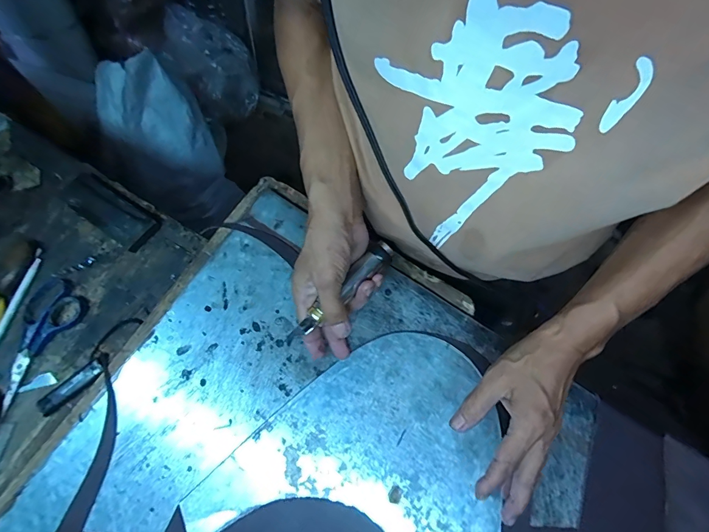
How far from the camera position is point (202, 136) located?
1.145 meters

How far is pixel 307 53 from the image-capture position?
14.99 inches

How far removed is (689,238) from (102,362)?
606 mm

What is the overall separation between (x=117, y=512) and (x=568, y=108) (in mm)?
524

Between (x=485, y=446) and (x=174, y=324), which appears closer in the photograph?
(x=485, y=446)

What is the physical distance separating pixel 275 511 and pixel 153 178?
94.5cm

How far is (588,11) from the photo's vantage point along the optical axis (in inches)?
6.70

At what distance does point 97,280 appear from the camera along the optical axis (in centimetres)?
50.6

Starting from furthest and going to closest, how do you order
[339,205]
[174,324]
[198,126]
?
[198,126], [174,324], [339,205]

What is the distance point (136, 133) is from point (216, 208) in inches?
11.86

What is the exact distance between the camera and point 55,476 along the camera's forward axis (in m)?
0.412

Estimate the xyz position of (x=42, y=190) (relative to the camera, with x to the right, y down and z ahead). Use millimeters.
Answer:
(-456, -111, 575)

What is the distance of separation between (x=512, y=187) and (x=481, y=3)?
129mm

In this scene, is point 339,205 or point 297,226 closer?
point 339,205

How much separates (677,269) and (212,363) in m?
0.455

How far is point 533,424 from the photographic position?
0.326 meters

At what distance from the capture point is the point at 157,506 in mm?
400

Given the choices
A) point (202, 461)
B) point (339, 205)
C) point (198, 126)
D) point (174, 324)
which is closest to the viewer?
point (339, 205)

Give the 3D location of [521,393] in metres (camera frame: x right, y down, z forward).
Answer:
(0.144, 0.110, 0.338)

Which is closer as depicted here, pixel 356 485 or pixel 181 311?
pixel 356 485

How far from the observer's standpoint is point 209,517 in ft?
1.287

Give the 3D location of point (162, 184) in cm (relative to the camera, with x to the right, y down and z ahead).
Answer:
(-52.7, -22.5, 107.9)

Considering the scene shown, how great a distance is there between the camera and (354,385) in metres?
0.428
